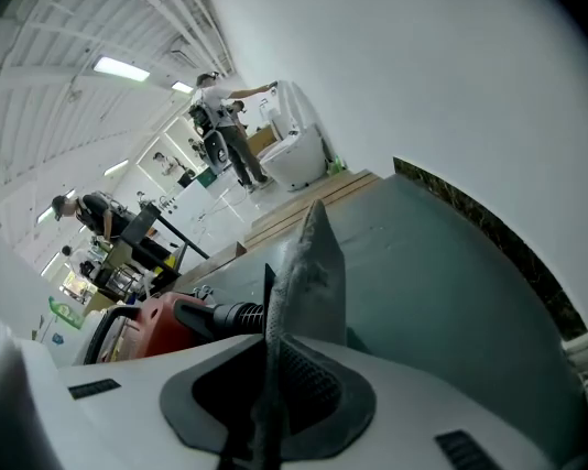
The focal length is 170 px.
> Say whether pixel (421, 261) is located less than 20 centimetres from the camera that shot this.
no
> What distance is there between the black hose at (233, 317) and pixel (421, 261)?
52.6 centimetres
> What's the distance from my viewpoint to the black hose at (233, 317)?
13.6 centimetres
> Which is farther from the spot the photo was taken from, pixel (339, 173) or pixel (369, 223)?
pixel (339, 173)
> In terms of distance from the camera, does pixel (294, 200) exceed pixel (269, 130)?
no
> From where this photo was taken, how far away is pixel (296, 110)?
134.0 centimetres
